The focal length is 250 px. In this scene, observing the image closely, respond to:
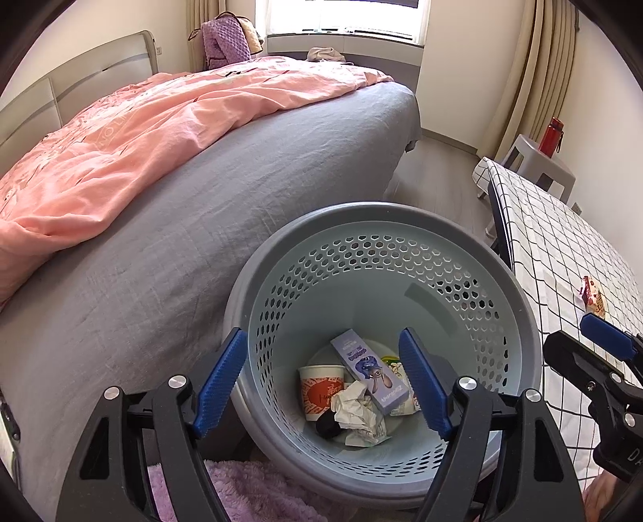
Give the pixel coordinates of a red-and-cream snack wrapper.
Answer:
(593, 295)

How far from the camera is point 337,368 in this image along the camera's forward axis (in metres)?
0.335

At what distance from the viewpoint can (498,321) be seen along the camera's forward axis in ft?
0.660

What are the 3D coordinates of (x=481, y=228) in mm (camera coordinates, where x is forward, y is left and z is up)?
(1035, -793, 227)

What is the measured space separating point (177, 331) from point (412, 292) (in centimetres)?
27.4

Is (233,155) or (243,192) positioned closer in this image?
(243,192)

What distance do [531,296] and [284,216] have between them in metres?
0.288

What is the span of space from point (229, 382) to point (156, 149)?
0.262 meters

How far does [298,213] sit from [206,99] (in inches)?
9.62

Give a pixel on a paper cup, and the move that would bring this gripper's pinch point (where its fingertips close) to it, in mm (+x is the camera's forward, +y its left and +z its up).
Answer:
(320, 392), offset (185, 3, -129)

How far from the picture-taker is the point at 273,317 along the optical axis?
23.4cm

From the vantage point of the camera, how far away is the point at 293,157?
0.933 ft

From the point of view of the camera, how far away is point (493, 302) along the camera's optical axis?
21.0 cm

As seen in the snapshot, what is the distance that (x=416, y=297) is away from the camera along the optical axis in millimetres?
313

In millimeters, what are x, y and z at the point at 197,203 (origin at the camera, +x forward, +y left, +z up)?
(213, 122, 69)

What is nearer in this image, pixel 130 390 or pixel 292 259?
pixel 130 390

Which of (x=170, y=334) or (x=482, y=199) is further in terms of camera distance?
(x=482, y=199)

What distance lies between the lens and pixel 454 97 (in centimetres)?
127.9

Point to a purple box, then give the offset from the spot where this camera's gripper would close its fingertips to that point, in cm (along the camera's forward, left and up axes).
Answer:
(372, 372), offset (19.8, -7.1, -10.5)

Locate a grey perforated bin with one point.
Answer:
[498,257]

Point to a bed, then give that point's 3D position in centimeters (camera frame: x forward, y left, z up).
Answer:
[193,193], at (21.9, 13.2, 8.3)

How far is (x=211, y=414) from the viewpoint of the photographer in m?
0.069

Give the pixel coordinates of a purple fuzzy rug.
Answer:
(249,490)
